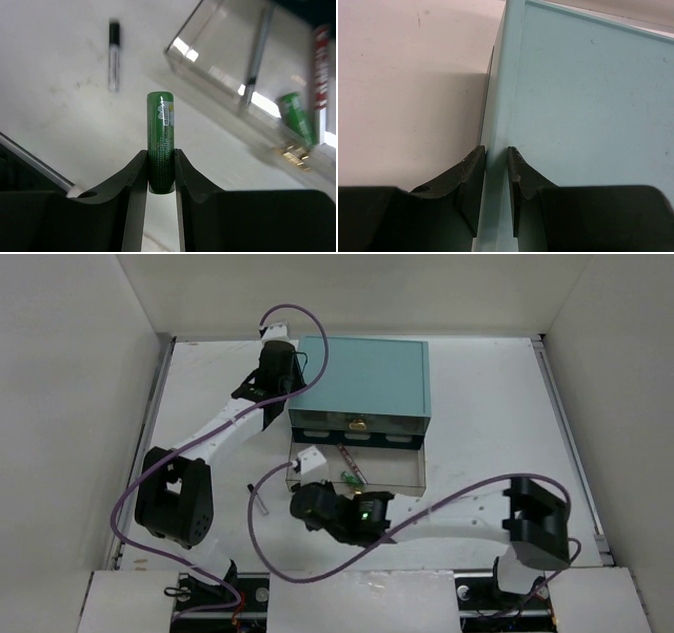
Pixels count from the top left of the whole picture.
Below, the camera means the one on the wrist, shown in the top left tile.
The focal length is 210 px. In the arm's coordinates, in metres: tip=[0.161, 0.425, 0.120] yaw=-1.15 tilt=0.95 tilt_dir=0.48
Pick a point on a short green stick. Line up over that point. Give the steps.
Short green stick: pixel (160, 131)
Going straight down, the gripper lands at: (161, 154)
Offset right in the picture ≈ 0.001 m
Offset up in the picture ≈ 0.015 m
Picture right, in the arm's axes = (cos(yaw), sin(yaw)) = (cos(-1.15), sin(-1.15)) = (0.408, -0.913)
Picture up, in the arm's axes = (-sin(yaw), cos(yaw)) = (0.913, 0.408)
Move = offset right · picture right + offset up · picture up = 0.001 · (0.408, -0.913) + 0.015 · (0.913, 0.408) = (0.014, 0.005) m
Goal = tip + move = (0.161, 0.425) + (0.014, 0.005) = (0.175, 0.430) m
Distance to move = √(0.014² + 0.005²) = 0.015 m
Lined up before the move (within 0.02 m)? 0.015 < 0.02, so yes
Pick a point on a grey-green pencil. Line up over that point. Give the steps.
Grey-green pencil: pixel (256, 60)
Going straight down, the gripper lands at: (161, 154)
Offset right in the picture ≈ 0.103 m
Offset up in the picture ≈ 0.106 m
Picture right, in the arm's axes = (cos(yaw), sin(yaw)) = (cos(-1.15), sin(-1.15)) = (0.408, -0.913)
Picture up, in the arm's axes = (-sin(yaw), cos(yaw)) = (0.913, 0.408)
Move = offset right · picture right + offset up · picture up = 0.103 · (0.408, -0.913) + 0.106 · (0.913, 0.408) = (0.139, -0.051) m
Goal = tip + move = (0.161, 0.425) + (0.139, -0.051) = (0.300, 0.374) m
Distance to move = √(0.139² + (-0.051)²) = 0.148 m
Lined up before the move (within 0.02 m)? 0.148 ≥ 0.02, so no
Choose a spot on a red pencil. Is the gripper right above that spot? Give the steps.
Red pencil: pixel (319, 69)
Going straight down, the gripper lands at: (161, 154)
Offset right in the picture ≈ 0.176 m
Offset up in the picture ≈ 0.091 m
Picture right, in the arm's axes = (cos(yaw), sin(yaw)) = (cos(-1.15), sin(-1.15)) = (0.408, -0.913)
Picture up, in the arm's axes = (-sin(yaw), cos(yaw)) = (0.913, 0.408)
Move = offset right · picture right + offset up · picture up = 0.176 · (0.408, -0.913) + 0.091 · (0.913, 0.408) = (0.155, -0.124) m
Goal = tip + move = (0.161, 0.425) + (0.155, -0.124) = (0.316, 0.301) m
Distance to move = √(0.155² + (-0.124)²) = 0.198 m
Lined up (within 0.02 m)? 0.198 ≥ 0.02, so no
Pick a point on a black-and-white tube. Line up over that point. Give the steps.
Black-and-white tube: pixel (114, 55)
Going straight down, the gripper lands at: (161, 154)
Offset right in the picture ≈ -0.075 m
Offset up in the picture ≈ 0.122 m
Picture right, in the arm's axes = (cos(yaw), sin(yaw)) = (cos(-1.15), sin(-1.15)) = (0.408, -0.913)
Picture up, in the arm's axes = (-sin(yaw), cos(yaw)) = (0.913, 0.408)
Move = offset right · picture right + offset up · picture up = -0.075 · (0.408, -0.913) + 0.122 · (0.913, 0.408) = (0.081, 0.118) m
Goal = tip + move = (0.161, 0.425) + (0.081, 0.118) = (0.242, 0.543) m
Distance to move = √(0.081² + 0.118²) = 0.143 m
Lined up before the move (within 0.02 m)? 0.143 ≥ 0.02, so no
